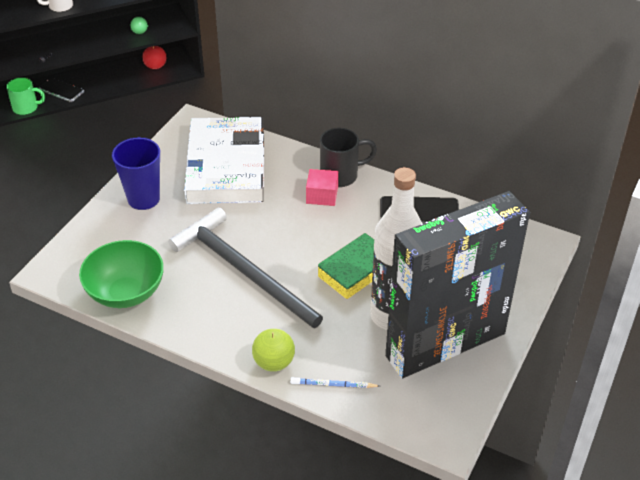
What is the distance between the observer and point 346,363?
158.7 centimetres

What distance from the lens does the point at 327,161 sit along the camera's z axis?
6.033ft

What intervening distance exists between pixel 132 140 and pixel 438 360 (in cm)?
66.7

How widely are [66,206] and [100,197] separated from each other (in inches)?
55.15

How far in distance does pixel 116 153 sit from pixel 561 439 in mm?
926

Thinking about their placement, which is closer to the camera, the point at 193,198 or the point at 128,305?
the point at 128,305

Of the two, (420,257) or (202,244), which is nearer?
(420,257)

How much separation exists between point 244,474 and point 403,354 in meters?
1.12

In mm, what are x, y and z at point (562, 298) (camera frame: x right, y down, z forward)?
(504, 121, 2116)

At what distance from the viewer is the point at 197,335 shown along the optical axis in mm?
1626

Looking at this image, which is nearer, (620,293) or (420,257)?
(620,293)

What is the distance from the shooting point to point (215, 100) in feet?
11.75

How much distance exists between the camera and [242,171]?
6.078 feet

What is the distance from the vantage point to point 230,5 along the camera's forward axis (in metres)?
2.02

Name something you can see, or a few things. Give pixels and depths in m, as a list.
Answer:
- pencil (332, 383): 1.550 m
- book (225, 161): 1.872 m

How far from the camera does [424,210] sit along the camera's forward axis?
1.82 metres

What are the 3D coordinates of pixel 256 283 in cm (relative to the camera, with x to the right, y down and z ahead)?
(-10.5, 7.2, 169.0)

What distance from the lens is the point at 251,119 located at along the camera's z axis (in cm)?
195.9
